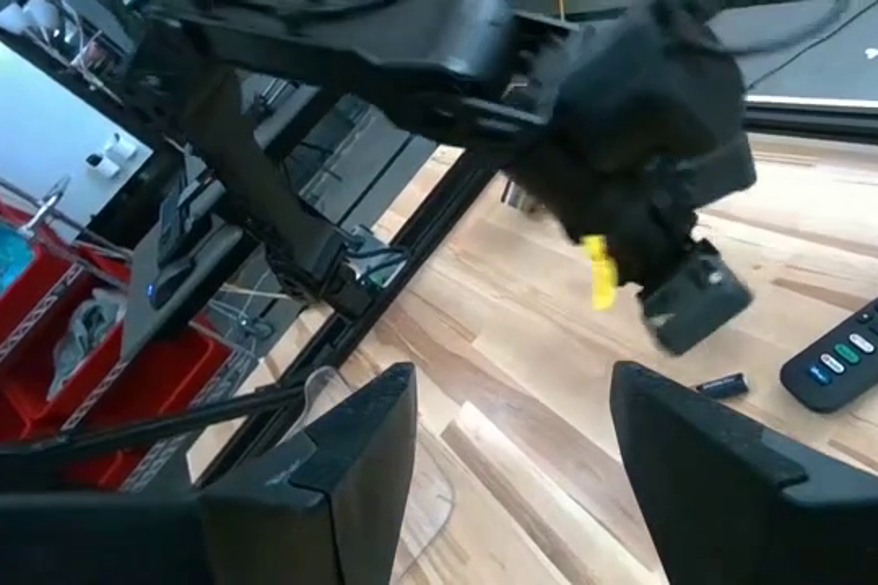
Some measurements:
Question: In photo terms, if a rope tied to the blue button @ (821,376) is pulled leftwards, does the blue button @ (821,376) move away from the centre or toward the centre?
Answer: toward the centre

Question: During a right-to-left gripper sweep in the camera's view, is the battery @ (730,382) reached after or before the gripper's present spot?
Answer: before

